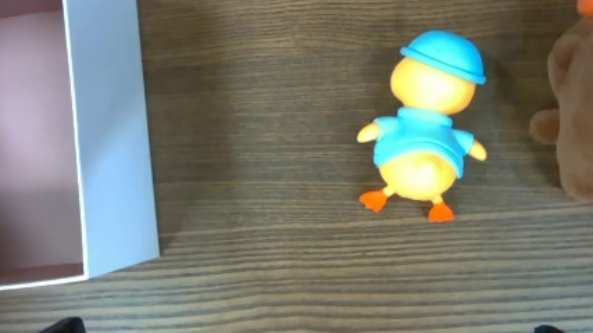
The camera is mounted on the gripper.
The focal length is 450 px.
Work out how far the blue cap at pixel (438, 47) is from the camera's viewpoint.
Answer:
26.1 cm.
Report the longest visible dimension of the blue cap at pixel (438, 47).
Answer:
4.3 cm.
